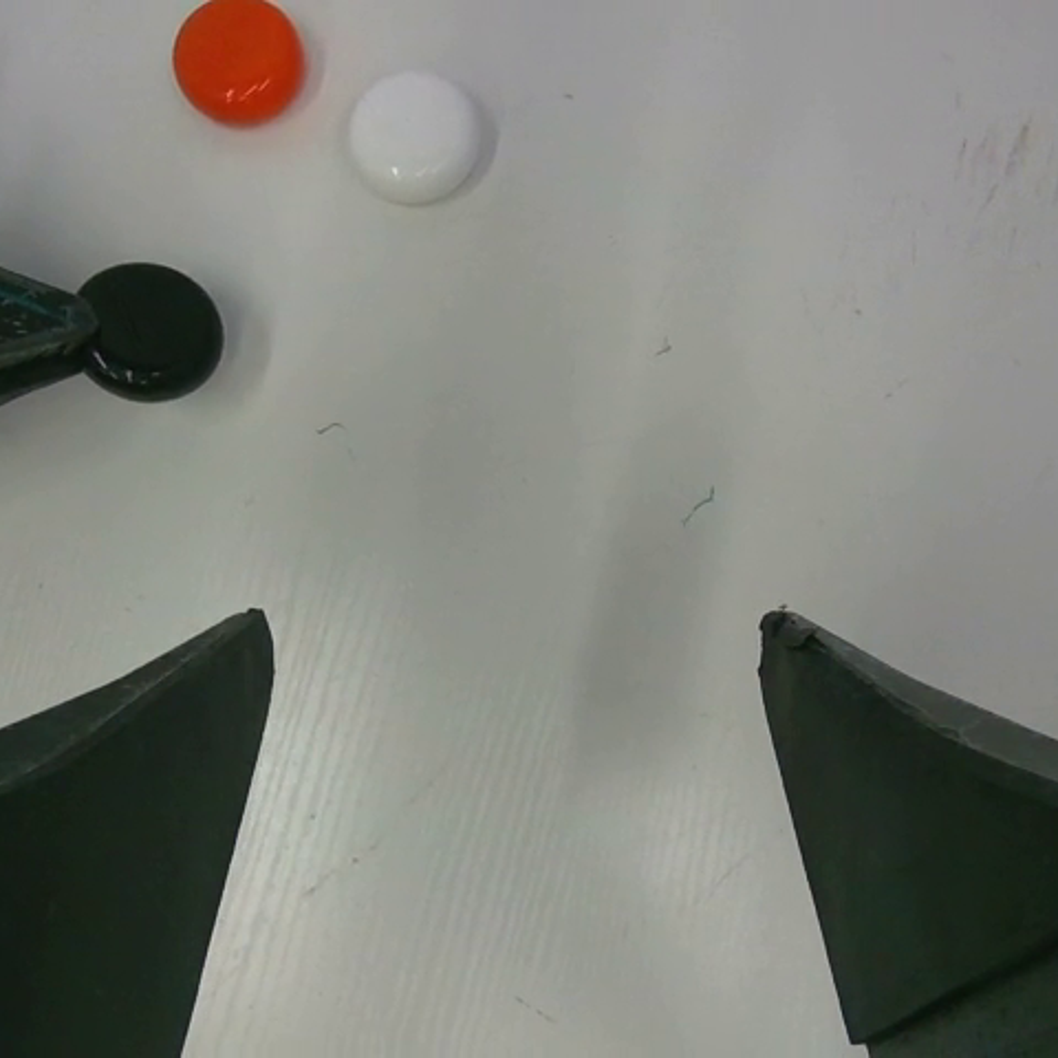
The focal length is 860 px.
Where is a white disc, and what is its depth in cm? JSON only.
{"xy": [415, 126], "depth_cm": 31.2}
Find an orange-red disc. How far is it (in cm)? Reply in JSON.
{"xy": [239, 54], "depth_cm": 31.8}
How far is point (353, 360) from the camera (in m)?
0.316
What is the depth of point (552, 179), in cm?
32.3
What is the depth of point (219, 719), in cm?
12.3
